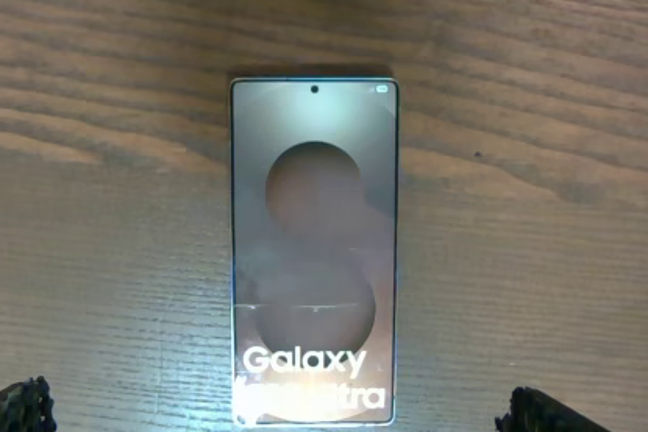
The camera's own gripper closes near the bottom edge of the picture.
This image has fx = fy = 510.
the phone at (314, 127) height off gripper centerline, wrist view	1.6 cm up
L/R of the phone w.r.t. gripper	right
forward gap from the jaw tips along the approach axis to the phone	15.8 cm
